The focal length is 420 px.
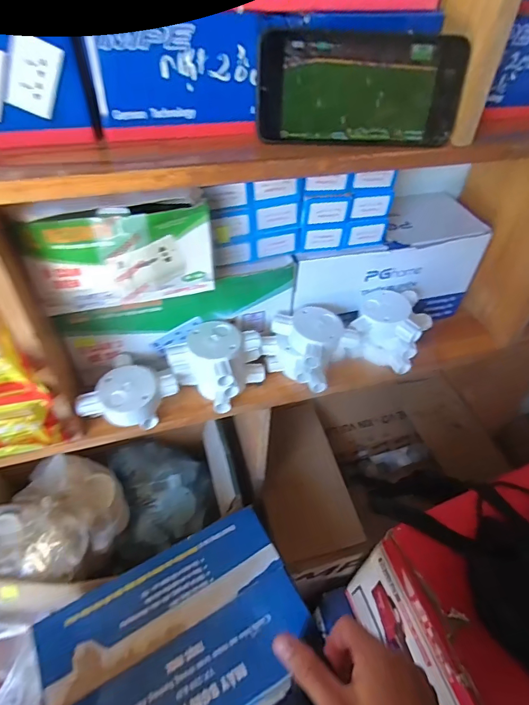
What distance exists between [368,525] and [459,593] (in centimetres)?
23.4

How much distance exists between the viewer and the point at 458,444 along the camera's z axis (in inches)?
32.22

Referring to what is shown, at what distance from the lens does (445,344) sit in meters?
0.730

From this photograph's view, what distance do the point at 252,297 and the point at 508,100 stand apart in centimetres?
33.2

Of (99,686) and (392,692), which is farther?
(99,686)

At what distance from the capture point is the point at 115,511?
66.5 centimetres

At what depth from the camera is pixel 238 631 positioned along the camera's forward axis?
524mm

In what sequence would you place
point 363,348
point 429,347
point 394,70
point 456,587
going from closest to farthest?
point 394,70
point 456,587
point 363,348
point 429,347

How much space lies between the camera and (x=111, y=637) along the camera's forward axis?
0.511 meters

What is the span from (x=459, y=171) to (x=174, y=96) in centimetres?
49.1

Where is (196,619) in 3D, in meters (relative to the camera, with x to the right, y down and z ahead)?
(-0.085, 0.336, 0.530)

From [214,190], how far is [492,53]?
255mm

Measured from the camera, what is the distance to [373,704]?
0.943 feet

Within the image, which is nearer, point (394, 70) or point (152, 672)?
point (394, 70)

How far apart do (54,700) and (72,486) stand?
0.271m

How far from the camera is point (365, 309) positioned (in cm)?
55.8

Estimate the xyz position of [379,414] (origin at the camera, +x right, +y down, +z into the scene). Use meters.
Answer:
(0.245, 0.133, 0.903)

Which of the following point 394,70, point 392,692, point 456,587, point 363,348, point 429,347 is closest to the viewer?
point 392,692

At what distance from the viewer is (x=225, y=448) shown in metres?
0.742

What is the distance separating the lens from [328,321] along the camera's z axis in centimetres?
52.6

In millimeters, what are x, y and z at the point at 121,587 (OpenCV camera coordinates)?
(-188, 308, 555)

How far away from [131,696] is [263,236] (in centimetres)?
54.4

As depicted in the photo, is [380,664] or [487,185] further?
[487,185]
